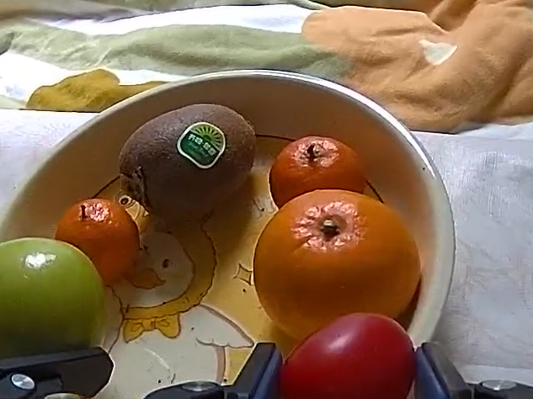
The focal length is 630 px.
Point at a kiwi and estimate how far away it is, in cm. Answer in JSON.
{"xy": [187, 161], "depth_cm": 25.0}
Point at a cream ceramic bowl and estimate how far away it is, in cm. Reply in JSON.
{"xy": [285, 103], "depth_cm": 29.1}
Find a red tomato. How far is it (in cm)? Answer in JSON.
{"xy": [350, 374], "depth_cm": 13.1}
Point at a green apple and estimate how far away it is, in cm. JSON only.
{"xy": [32, 294], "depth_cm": 19.0}
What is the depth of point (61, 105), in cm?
65.4
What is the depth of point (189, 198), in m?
0.254
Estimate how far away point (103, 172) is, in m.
0.293
